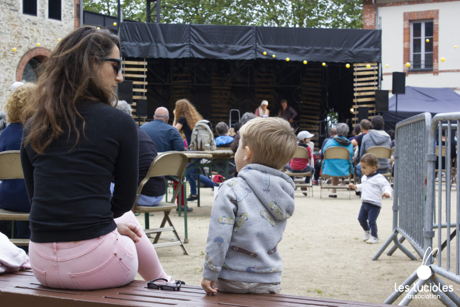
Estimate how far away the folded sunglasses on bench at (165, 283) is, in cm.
228.5
